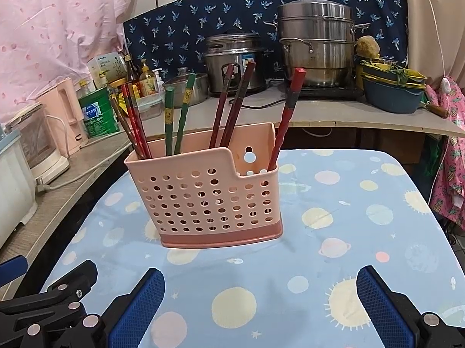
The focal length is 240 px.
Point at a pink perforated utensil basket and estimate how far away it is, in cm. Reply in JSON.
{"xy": [198, 202], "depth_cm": 28.4}
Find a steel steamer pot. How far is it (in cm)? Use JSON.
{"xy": [315, 29], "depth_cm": 59.5}
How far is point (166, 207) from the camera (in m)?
0.293
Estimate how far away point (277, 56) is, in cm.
99.1
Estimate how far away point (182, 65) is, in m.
1.047
